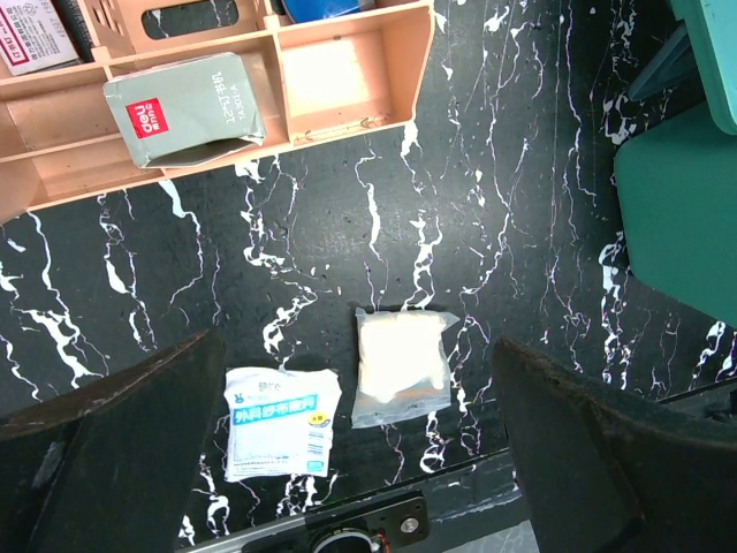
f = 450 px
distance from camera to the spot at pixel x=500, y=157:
36.6 cm
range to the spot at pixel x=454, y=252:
38.8 cm
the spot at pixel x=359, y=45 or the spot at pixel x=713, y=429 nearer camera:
the spot at pixel x=713, y=429
